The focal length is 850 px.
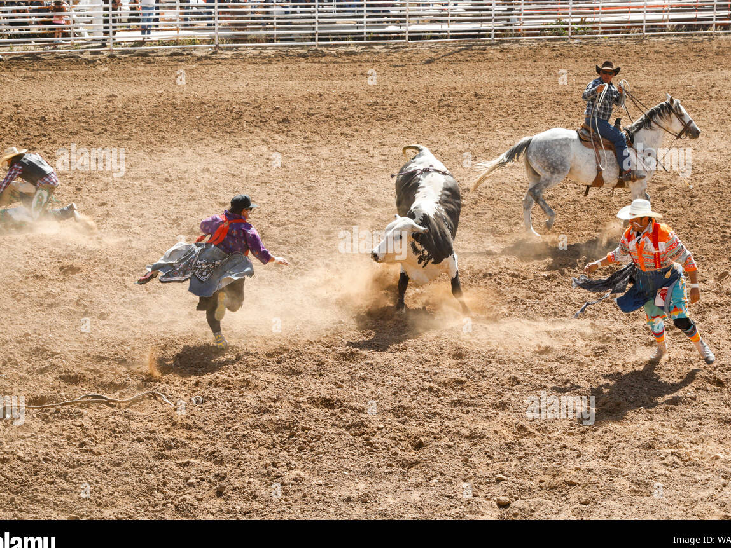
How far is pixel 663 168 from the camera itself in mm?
12118

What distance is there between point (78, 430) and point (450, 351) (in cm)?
331

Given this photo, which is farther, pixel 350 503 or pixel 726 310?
pixel 726 310

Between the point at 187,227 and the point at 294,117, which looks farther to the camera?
the point at 294,117

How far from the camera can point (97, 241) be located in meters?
10.5

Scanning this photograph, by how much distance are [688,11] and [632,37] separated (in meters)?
2.72

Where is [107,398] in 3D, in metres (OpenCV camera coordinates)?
(-2.15, 1.04, 7.10)

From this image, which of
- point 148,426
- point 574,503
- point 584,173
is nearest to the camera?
point 574,503

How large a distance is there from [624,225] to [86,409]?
7031 millimetres

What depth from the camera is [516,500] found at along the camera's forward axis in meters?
5.74

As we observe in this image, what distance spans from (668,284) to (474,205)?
4877 mm

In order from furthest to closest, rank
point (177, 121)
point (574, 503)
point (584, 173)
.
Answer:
point (177, 121)
point (584, 173)
point (574, 503)

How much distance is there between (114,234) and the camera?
10.7 metres

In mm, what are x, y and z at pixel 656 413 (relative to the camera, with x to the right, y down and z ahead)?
(2325, 1117, 6763)

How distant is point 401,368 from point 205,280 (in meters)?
1.93

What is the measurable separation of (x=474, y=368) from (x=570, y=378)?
0.84m

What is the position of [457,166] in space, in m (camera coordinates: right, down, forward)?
(1.40, -1.65, 12.95)

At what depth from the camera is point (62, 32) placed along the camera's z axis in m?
19.6

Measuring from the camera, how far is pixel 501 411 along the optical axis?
6903 mm

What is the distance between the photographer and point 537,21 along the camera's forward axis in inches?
863

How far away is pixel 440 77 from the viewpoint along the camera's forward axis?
17388 mm

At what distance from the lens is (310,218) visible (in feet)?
37.0
